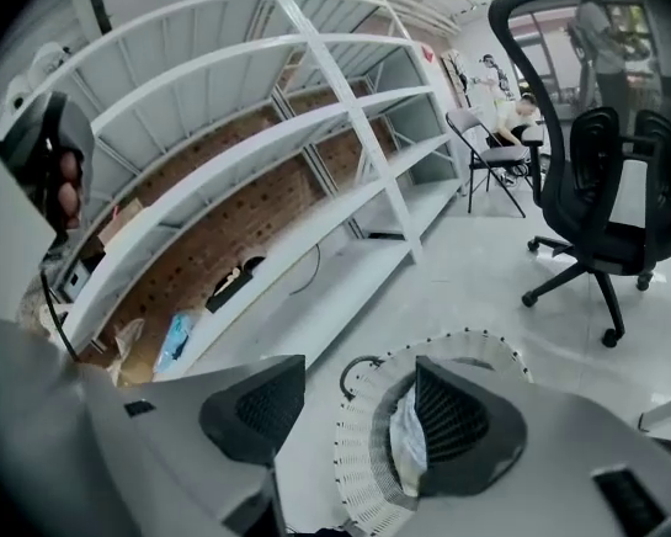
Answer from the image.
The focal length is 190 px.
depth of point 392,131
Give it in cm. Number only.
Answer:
153.2
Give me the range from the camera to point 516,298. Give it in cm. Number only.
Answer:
58.2
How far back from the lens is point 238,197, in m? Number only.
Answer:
1.104
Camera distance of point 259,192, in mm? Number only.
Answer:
1165
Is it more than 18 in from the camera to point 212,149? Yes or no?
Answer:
Yes
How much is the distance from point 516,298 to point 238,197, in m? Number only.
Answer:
1.614
